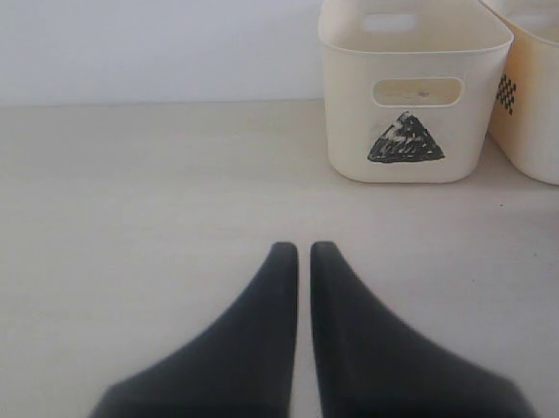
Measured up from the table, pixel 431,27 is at 0.106 m.
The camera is 0.269 m above the table.
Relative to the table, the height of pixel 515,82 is 0.094 m.
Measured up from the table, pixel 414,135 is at 0.063 m.
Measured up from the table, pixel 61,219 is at 0.000 m.
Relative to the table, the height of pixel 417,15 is 0.120 m.
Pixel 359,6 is 0.134 m above the table.
